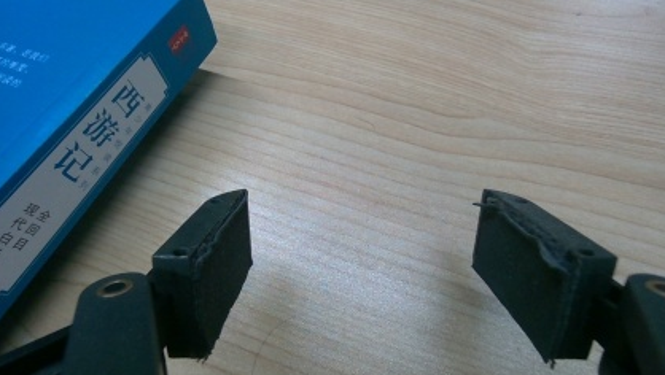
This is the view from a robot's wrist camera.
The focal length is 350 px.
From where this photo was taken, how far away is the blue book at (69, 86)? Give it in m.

Looks like 0.106 m.

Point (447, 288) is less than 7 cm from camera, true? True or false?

False.

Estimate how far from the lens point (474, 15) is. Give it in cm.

Roughly 17.5 cm from the viewpoint.

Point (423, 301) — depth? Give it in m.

Point (423, 301) sits about 0.112 m away.

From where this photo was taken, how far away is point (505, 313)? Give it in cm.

Maybe 10.9 cm.

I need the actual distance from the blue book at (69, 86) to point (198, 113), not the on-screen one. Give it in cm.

They're about 5.4 cm apart.

